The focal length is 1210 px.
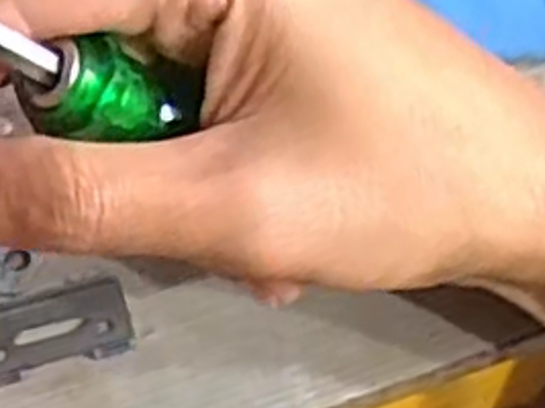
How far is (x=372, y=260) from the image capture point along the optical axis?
245 millimetres

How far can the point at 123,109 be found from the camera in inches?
9.43

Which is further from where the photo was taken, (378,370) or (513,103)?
(378,370)

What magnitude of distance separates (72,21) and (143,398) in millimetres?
109

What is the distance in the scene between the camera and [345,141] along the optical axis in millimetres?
235

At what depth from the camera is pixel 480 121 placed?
0.804 feet

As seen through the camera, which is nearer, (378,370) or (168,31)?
(168,31)

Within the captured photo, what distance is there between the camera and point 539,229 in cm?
25.2

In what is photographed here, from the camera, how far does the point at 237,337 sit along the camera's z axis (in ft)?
1.018

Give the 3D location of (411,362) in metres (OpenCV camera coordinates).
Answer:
(0.034, 0.039, 0.304)

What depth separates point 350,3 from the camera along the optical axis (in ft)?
0.785

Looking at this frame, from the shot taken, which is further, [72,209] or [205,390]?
[205,390]

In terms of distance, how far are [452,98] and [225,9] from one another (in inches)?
1.92

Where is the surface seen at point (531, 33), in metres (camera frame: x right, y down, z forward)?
(0.071, -0.047, 0.344)

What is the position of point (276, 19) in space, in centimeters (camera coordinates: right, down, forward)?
(0.1, -3.6, 23.4)

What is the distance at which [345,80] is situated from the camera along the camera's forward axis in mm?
236

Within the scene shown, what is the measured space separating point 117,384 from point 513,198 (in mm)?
113

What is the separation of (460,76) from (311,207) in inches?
1.63

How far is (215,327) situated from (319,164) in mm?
89

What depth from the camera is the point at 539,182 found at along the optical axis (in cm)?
25.0

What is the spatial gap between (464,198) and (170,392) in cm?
9.8
